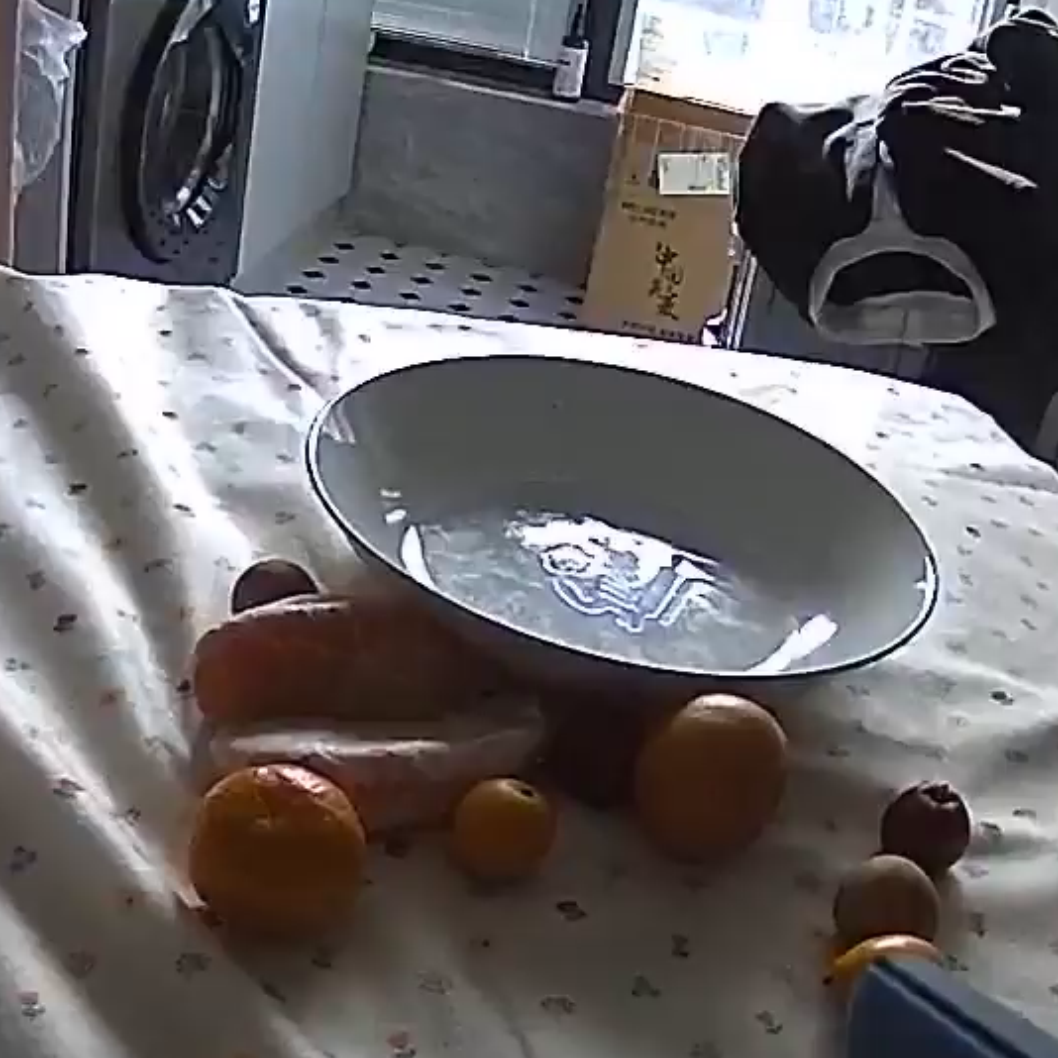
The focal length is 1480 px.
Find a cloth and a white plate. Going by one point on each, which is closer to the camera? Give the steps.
Cloth: pixel (975, 207), depth: about 124.4 cm
White plate: pixel (611, 529), depth: about 51.2 cm
Depths: 51.2 < 124.4
Answer: white plate
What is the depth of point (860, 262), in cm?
132.6
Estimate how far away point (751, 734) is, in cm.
36.7
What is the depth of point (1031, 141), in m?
1.228
